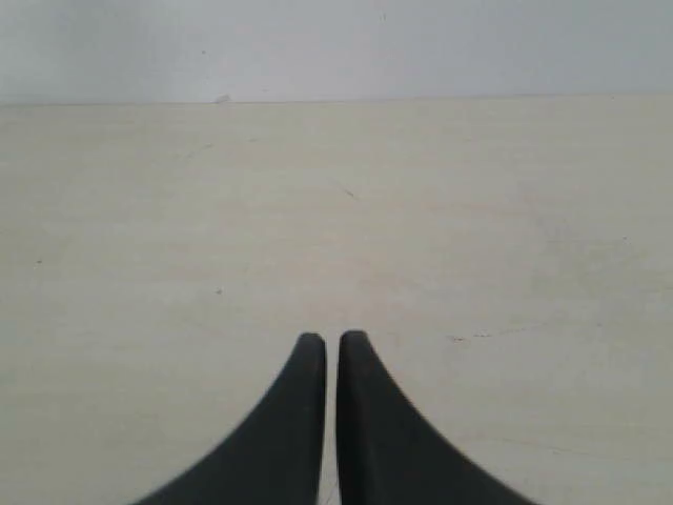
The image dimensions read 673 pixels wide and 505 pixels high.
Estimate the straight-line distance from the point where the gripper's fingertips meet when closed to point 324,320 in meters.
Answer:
0.237

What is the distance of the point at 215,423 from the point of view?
296mm

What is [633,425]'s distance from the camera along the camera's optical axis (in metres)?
0.282

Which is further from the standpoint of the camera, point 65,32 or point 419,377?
point 65,32

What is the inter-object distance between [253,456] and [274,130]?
55.1 centimetres

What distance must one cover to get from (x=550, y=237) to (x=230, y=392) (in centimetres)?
27.0

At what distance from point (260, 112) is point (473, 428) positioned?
1.546 ft

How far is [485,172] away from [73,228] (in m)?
0.381

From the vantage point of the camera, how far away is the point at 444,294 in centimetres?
37.0

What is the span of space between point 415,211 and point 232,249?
16.0 cm

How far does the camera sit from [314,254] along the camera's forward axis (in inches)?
15.99

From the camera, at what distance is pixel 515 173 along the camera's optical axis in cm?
49.4

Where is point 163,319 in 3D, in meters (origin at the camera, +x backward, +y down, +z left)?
(-0.364, 0.062, 0.119)

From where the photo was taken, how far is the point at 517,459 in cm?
27.1

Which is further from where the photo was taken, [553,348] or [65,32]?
[65,32]

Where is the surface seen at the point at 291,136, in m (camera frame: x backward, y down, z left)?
(-0.585, -0.107, 0.048)

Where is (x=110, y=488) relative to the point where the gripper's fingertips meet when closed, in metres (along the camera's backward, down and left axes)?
(-0.150, 0.101, 0.115)

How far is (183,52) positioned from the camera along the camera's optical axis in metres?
0.645

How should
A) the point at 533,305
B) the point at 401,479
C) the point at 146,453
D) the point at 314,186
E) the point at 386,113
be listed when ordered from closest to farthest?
the point at 401,479 → the point at 146,453 → the point at 533,305 → the point at 314,186 → the point at 386,113

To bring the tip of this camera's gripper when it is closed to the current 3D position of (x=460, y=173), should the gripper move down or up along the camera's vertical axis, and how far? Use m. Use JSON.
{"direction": "up", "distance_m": 0.088}

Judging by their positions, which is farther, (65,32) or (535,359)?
(65,32)

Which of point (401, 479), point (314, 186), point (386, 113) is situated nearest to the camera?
point (401, 479)

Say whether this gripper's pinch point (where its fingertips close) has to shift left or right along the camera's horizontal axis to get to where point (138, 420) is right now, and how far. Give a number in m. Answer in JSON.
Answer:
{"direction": "left", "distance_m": 0.112}

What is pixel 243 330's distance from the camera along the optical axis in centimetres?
35.1

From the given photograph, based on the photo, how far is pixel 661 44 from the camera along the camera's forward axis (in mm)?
582

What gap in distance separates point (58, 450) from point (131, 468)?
0.047m

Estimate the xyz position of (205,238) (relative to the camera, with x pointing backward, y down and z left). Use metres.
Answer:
(-0.438, 0.006, 0.109)
